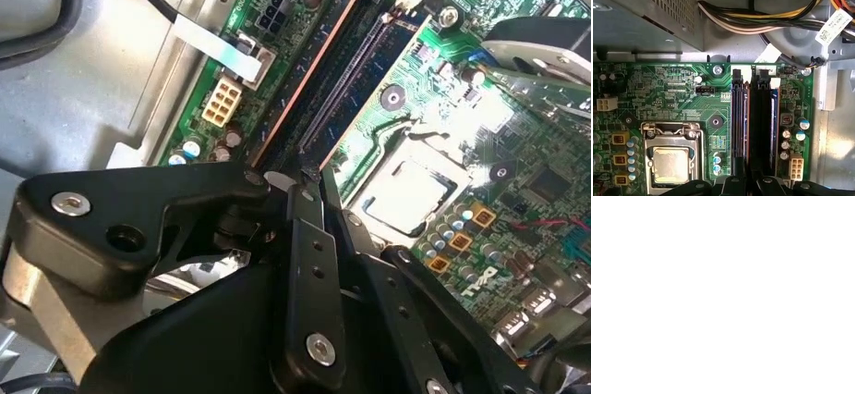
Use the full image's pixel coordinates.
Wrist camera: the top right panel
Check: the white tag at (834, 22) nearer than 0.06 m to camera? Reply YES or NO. NO
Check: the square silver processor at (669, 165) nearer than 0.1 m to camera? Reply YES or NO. NO
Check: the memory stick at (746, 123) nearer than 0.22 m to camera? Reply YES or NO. YES
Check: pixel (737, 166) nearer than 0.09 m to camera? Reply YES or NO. NO
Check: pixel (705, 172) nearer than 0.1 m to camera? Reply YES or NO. NO
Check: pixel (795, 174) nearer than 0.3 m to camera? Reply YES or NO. YES
